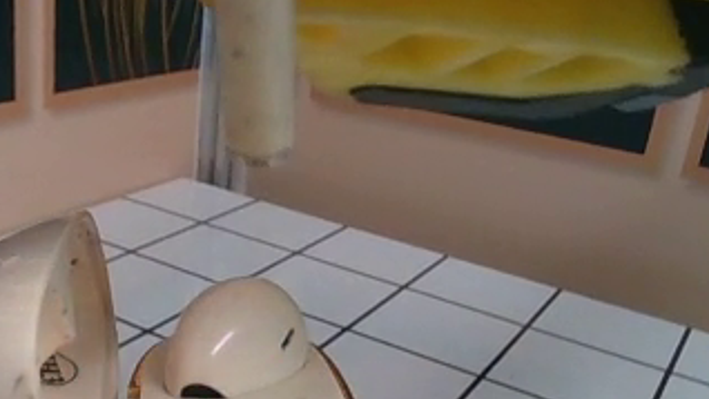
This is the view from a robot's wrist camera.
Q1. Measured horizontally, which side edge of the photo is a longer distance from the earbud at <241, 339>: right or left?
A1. right

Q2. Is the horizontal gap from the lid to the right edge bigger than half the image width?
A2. yes

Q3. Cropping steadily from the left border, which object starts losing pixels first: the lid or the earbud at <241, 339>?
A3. the lid

